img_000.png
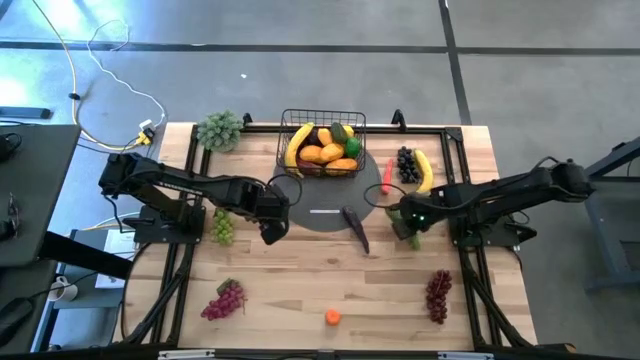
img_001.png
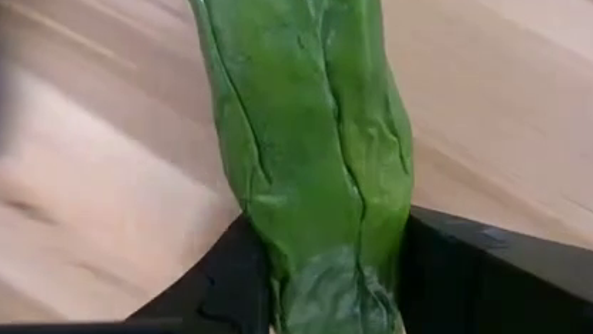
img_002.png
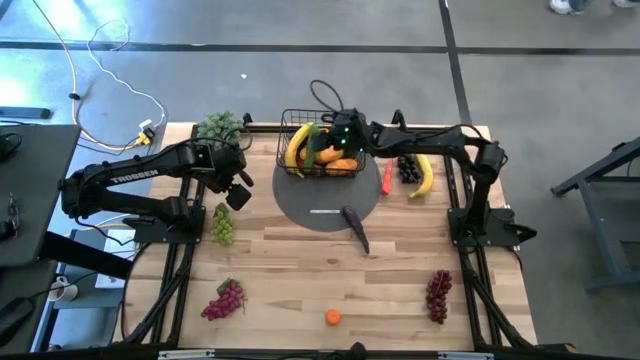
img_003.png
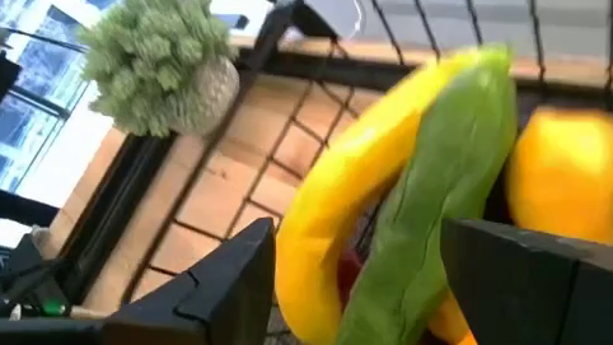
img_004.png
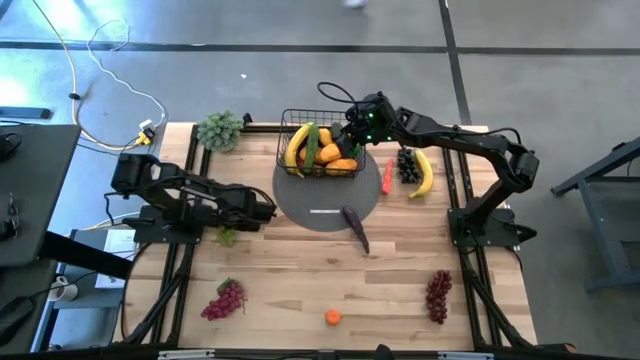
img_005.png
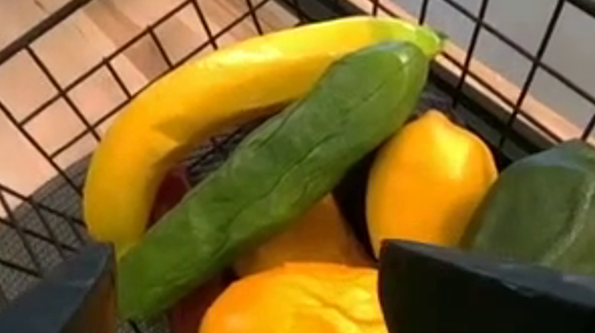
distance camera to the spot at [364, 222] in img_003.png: 29 centimeters
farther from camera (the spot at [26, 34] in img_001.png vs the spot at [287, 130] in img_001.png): the spot at [26, 34] in img_001.png
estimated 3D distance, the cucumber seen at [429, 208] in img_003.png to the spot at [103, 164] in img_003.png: 53 centimeters
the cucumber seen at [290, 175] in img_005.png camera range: 25 centimeters
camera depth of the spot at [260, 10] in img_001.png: 7 centimeters
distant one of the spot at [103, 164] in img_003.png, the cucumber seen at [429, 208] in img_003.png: the spot at [103, 164] in img_003.png
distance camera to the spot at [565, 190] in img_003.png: 14 centimeters
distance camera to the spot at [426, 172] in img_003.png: 15 centimeters
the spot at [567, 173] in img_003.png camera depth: 14 centimeters
